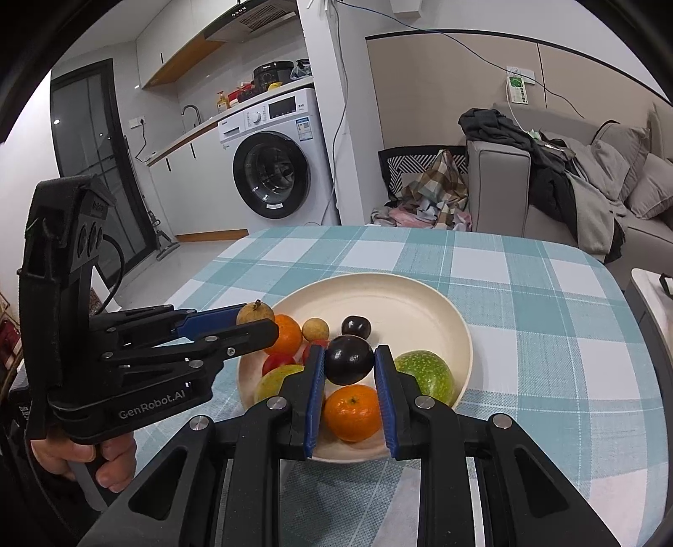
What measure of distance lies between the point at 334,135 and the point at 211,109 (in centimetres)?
154.4

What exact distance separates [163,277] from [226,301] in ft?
5.76

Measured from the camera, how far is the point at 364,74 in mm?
1034

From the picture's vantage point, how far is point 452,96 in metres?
1.06

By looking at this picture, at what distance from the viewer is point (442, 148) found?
1.27 meters

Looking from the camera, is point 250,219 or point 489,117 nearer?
point 489,117

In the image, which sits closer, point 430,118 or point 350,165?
point 350,165

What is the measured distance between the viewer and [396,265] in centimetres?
33.1

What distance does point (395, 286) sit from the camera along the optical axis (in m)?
0.27

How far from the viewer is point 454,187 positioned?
130.1 centimetres

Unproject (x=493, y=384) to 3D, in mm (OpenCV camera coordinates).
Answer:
(117, 75, 175)

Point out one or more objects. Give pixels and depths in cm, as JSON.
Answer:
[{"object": "dark plum", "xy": [348, 365], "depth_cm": 11.3}]

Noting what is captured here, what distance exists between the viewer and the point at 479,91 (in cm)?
96.7

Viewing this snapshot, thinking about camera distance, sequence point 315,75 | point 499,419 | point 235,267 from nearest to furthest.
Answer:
1. point 499,419
2. point 235,267
3. point 315,75

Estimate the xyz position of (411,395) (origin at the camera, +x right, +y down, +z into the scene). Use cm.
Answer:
(2.2, 3.7, 8.5)

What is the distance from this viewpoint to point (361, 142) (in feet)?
3.59

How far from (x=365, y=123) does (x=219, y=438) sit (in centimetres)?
139.4

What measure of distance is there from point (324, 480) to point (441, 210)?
1295 millimetres
